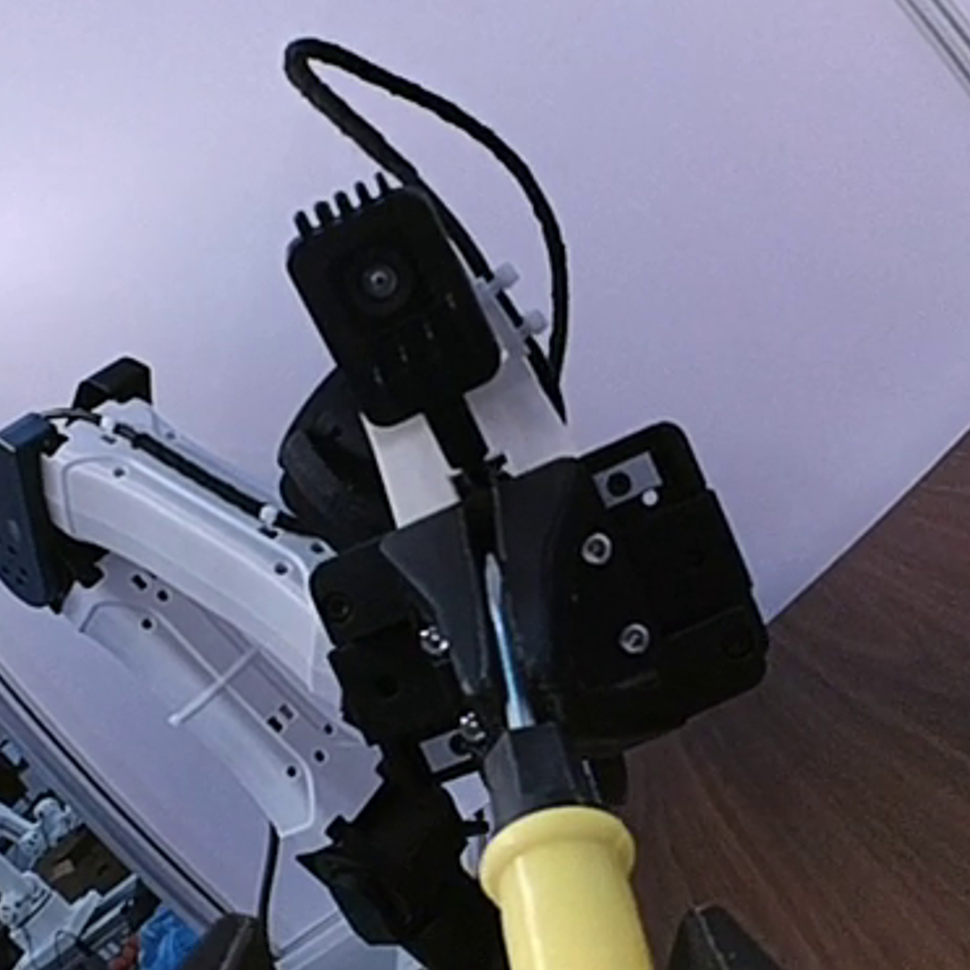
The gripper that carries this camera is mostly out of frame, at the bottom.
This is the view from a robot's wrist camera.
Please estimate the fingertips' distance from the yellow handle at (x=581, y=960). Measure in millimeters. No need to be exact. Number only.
16
